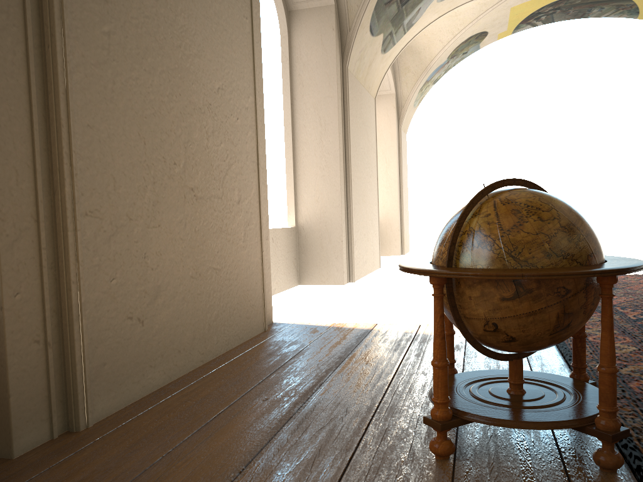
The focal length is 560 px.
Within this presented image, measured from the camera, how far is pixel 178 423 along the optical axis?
3.52 metres

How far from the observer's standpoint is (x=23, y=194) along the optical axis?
3159mm

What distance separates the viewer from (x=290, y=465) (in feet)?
9.34

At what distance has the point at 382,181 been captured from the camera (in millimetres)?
18184

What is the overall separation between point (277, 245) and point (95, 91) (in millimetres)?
6244

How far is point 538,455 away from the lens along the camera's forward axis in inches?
113

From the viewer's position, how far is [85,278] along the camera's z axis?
11.5 ft

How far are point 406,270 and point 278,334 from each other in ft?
11.2

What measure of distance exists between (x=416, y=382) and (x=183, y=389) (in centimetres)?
177

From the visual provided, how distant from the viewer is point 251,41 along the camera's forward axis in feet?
20.3

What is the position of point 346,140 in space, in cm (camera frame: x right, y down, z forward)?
(49, -217, 1084)

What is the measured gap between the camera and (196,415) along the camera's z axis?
3644 millimetres

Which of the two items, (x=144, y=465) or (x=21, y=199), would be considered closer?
(x=144, y=465)

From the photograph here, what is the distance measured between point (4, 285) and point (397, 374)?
2833mm

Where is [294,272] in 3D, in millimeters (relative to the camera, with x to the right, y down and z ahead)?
(-520, 380, 10597)

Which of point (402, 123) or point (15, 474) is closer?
point (15, 474)

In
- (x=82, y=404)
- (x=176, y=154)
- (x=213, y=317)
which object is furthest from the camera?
(x=213, y=317)

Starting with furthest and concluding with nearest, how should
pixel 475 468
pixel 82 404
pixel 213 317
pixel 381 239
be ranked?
1. pixel 381 239
2. pixel 213 317
3. pixel 82 404
4. pixel 475 468

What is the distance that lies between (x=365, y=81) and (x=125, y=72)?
9093 mm

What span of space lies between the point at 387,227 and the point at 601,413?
15.7 m

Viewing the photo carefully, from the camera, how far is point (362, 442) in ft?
10.2

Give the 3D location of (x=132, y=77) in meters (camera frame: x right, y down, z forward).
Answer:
(-1.37, -1.26, 4.03)

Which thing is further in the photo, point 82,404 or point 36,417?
point 82,404
